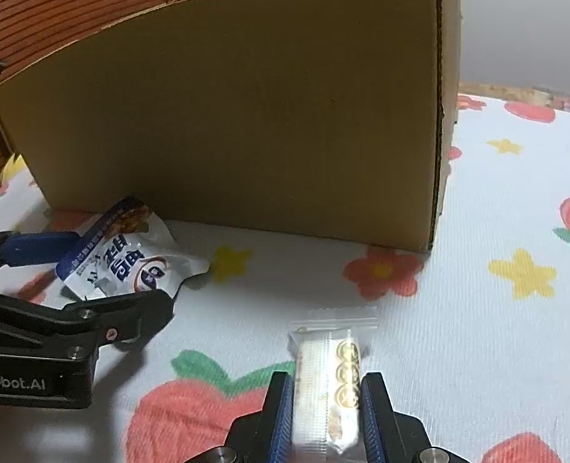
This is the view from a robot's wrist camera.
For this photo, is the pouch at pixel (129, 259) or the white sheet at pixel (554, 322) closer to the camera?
the white sheet
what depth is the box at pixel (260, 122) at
15.4 cm
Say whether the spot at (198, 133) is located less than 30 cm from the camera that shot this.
yes
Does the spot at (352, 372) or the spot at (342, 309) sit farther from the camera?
the spot at (342, 309)
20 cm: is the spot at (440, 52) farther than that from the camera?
no
